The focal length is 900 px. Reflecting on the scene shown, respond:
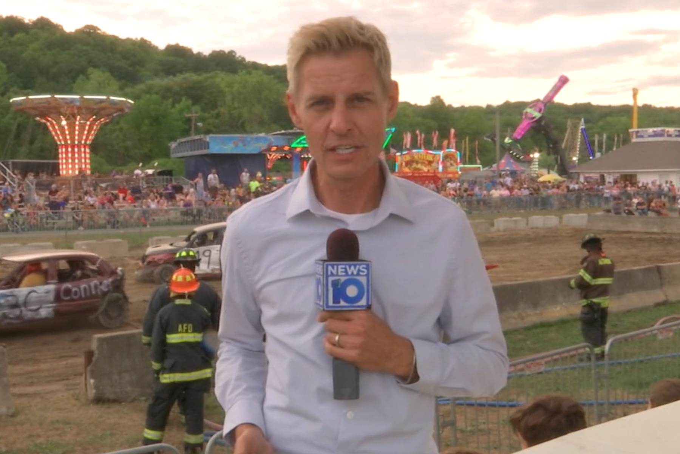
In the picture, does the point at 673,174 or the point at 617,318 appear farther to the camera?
the point at 673,174

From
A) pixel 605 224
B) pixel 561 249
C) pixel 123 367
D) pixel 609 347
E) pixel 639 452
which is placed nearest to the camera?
pixel 639 452

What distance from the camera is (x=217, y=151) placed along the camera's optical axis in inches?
2124

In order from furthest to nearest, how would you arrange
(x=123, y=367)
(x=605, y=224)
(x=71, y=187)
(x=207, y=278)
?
(x=71, y=187) → (x=605, y=224) → (x=207, y=278) → (x=123, y=367)

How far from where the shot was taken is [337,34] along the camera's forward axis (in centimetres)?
223

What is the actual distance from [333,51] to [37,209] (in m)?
32.2

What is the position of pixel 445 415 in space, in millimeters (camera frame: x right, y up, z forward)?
(834, -1492, 7102)

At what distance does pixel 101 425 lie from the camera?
31.5 ft

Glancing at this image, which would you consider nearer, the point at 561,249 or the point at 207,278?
the point at 207,278

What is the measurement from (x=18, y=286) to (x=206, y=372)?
787 cm

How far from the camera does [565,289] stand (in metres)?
16.1

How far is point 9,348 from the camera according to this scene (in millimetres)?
14594

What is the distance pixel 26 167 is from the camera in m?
66.4

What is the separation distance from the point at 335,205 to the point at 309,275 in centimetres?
21

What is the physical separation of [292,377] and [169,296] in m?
6.82

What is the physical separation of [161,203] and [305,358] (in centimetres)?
3474

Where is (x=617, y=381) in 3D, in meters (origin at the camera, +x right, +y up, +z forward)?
(2.52, -1.40, 8.13)

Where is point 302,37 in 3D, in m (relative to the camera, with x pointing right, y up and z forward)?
(-0.09, 0.48, 2.27)

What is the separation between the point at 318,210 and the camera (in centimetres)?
228

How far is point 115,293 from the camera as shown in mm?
16203

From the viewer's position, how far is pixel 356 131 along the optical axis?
225cm

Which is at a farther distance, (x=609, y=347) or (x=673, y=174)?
(x=673, y=174)

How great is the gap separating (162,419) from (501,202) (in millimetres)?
36452
